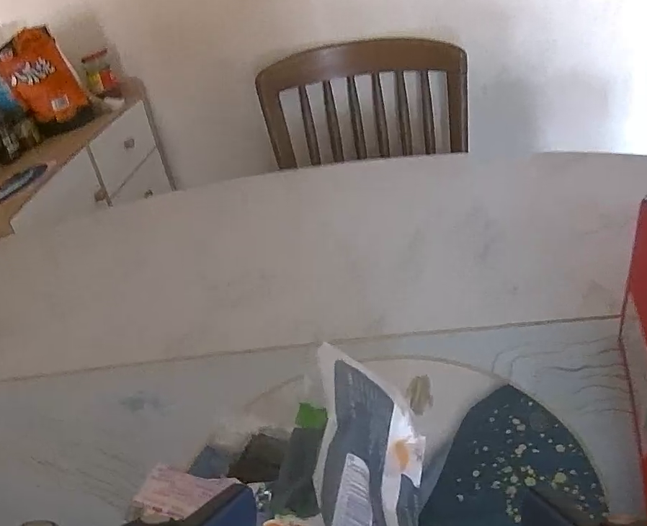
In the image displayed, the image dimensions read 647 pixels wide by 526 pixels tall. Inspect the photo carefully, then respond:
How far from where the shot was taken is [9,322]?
50.5cm

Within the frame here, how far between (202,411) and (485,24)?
106.2 centimetres

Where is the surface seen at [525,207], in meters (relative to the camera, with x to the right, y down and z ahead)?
(0.186, -0.057, 0.479)

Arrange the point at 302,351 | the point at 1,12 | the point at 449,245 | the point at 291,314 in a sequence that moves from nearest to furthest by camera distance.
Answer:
the point at 302,351, the point at 291,314, the point at 449,245, the point at 1,12

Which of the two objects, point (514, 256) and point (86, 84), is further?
point (86, 84)

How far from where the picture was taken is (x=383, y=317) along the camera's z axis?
38.5 centimetres

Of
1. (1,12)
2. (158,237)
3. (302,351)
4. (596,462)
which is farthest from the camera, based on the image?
(1,12)

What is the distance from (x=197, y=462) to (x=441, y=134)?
3.346 ft

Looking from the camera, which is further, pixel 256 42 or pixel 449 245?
pixel 256 42

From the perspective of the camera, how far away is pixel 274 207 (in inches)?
22.25

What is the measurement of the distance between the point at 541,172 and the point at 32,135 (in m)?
1.035

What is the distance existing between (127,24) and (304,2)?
0.416 metres

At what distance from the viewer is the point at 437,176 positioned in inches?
21.93

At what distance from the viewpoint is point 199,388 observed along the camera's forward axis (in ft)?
1.184

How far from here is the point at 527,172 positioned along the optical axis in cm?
53.4

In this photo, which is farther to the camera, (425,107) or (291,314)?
(425,107)

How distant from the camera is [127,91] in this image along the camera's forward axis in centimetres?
119.7

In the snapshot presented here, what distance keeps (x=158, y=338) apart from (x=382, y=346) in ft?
0.607

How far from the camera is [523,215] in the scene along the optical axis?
46.8cm

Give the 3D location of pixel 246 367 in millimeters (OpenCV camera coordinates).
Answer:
(-55, 71, 370)

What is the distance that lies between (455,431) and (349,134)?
102.4 centimetres

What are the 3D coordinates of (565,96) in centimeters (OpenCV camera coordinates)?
(54.9, -41.7, 113.9)

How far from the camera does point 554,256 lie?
40.9cm
